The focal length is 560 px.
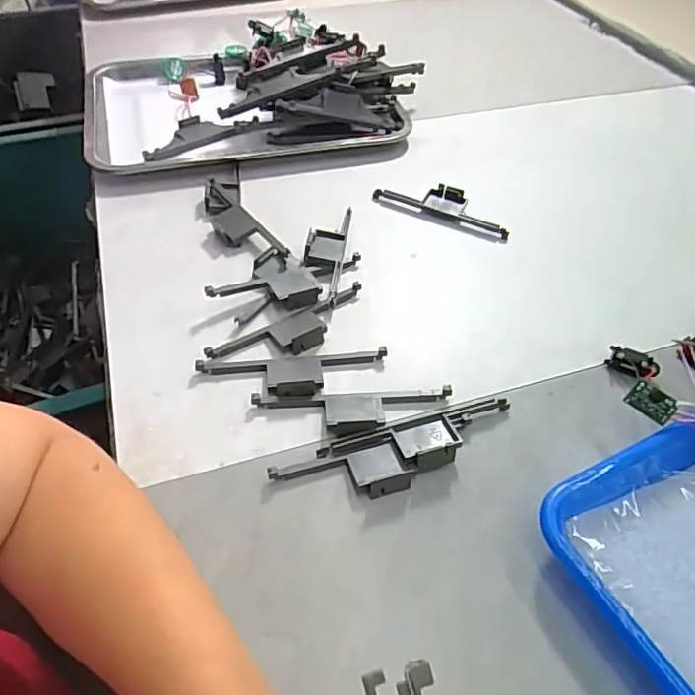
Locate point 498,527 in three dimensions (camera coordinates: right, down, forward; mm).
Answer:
(91, 109, 338)

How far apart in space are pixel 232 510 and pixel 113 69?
2.041ft

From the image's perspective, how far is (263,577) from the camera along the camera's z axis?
1.030ft

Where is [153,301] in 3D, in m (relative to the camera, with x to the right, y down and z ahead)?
(-0.161, -0.038, 0.462)

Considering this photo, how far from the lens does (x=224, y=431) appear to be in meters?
0.377

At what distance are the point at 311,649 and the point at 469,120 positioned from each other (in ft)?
2.049

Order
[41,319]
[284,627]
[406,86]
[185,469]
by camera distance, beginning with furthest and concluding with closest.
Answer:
[41,319] > [406,86] > [185,469] > [284,627]

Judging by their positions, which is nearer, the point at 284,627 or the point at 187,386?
the point at 284,627

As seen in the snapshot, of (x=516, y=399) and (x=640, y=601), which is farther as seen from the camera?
(x=516, y=399)

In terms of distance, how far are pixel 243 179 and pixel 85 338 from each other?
1.144ft

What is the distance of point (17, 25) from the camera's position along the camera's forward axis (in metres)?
1.080

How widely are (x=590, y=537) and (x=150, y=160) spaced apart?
1.724 ft

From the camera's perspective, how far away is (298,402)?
0.393 meters

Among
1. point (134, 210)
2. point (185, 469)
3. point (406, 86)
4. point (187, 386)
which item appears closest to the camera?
point (185, 469)

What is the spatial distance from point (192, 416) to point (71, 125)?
604 mm

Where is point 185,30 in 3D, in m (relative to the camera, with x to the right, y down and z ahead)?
(-0.246, -0.481, 0.847)

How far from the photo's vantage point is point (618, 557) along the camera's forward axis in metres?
0.321

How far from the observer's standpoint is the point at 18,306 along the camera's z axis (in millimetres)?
792

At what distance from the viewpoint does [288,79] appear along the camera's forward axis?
2.034ft

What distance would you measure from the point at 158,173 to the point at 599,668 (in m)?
0.551

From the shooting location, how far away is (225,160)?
1.911ft

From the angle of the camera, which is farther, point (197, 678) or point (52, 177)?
point (52, 177)

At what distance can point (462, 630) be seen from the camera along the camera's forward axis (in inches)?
11.77
